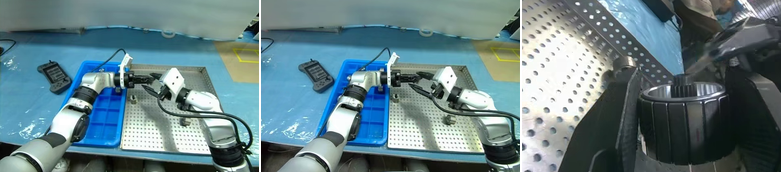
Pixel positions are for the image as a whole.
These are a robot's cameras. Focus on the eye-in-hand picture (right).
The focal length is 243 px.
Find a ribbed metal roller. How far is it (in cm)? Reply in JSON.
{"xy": [683, 120], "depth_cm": 8.3}
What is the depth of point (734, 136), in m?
0.09
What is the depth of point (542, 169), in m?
0.18
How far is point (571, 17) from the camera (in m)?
0.36
